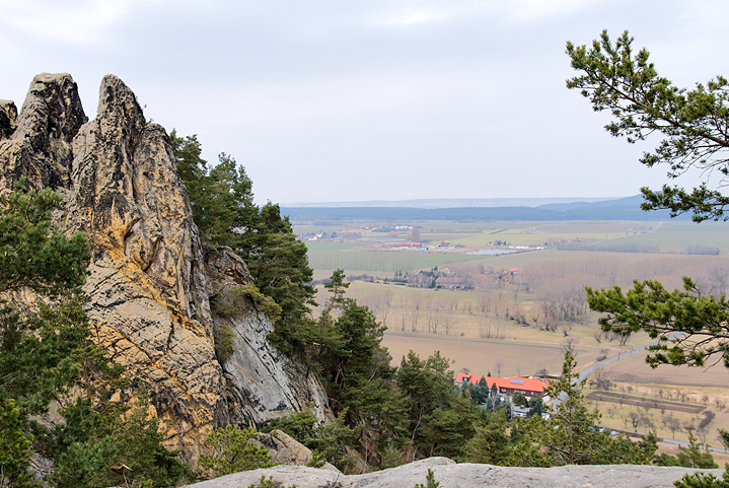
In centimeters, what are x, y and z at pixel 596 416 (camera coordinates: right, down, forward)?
(886, 664, 1980)

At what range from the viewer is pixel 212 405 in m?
19.9

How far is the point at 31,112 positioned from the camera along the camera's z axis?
22344mm

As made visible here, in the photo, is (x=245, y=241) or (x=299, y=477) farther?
(x=245, y=241)

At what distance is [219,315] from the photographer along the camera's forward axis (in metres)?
26.3

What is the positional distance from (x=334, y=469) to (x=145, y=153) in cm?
1788

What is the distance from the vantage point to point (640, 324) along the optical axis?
638 centimetres

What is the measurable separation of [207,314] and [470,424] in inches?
713

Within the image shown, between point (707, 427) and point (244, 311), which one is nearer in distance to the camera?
point (244, 311)

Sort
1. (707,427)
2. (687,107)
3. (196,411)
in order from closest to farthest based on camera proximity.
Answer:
(687,107)
(196,411)
(707,427)

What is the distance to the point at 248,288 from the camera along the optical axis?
85.2ft

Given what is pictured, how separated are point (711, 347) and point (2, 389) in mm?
11901

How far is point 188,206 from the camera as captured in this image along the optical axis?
2395cm

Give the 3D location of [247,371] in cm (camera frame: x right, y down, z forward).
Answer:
(-586, 640, 2494)

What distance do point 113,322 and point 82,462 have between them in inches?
397

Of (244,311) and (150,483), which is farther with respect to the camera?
(244,311)

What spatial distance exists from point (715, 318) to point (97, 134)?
78.4 feet

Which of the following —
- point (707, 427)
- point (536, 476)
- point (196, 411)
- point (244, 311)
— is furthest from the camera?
point (707, 427)

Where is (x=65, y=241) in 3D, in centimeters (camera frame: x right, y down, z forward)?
(-598, -3, 991)

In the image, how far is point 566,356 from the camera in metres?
17.7

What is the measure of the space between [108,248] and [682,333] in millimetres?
20682

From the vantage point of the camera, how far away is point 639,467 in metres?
10.6

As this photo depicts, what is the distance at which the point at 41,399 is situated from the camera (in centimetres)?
962
